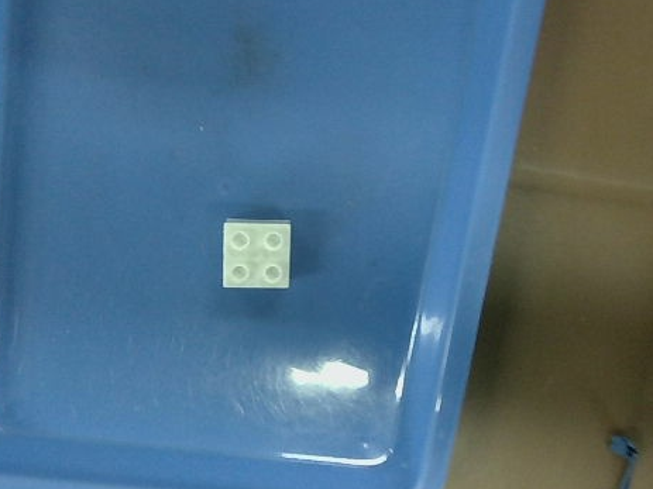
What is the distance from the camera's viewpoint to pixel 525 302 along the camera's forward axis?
1.156 feet

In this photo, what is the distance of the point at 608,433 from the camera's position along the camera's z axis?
36.7 centimetres

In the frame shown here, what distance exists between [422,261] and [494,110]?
8.6cm

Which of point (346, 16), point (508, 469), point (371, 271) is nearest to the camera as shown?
point (346, 16)

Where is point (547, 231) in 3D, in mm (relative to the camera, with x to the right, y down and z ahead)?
(118, -7, 347)

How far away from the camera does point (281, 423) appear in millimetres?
356

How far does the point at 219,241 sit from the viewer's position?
0.339 metres

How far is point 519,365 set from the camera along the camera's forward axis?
0.358 m

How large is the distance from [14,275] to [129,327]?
2.45 inches

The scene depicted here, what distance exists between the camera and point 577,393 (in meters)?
0.362

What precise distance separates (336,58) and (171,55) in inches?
3.16

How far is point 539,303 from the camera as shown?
353 mm

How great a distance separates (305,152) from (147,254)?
0.096 meters

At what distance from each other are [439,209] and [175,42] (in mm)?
155

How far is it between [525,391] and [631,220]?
0.109 m

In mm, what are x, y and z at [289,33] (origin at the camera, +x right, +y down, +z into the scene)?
(-18, -103, 324)

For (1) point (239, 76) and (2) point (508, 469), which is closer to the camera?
(1) point (239, 76)

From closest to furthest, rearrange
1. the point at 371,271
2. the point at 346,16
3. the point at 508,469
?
the point at 346,16 < the point at 371,271 < the point at 508,469

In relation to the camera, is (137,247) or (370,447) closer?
(137,247)

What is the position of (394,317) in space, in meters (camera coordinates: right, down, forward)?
(0.036, 0.039, 0.350)

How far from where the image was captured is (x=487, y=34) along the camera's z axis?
32.3cm

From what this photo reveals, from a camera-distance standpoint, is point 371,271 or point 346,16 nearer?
point 346,16

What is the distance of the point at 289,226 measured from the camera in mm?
339
